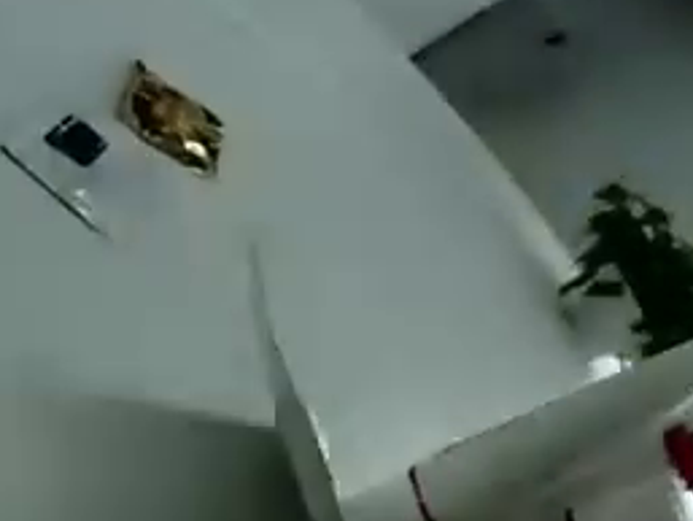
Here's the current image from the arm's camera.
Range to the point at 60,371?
The depth is 14.7 cm.
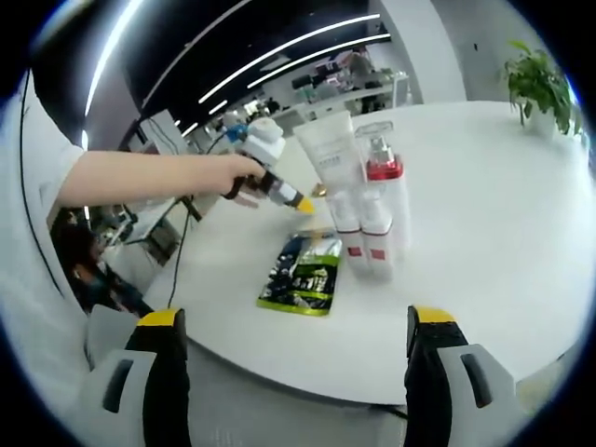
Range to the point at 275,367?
The depth is 18.7 cm.
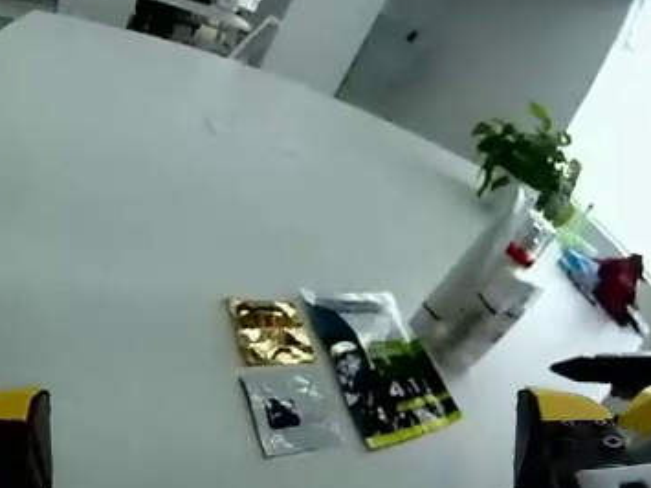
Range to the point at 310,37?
The depth is 268.4 cm.
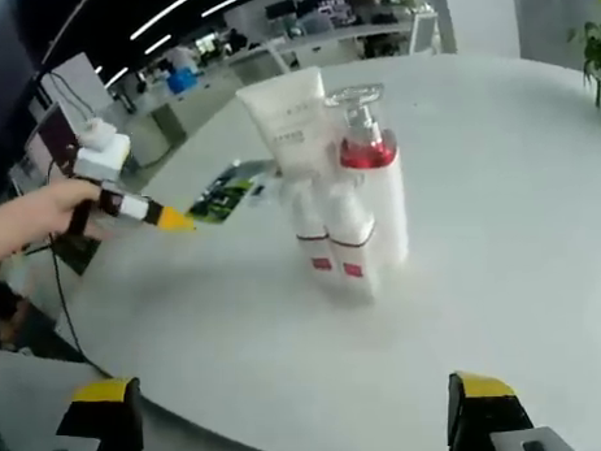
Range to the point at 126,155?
The depth is 30.0 cm.
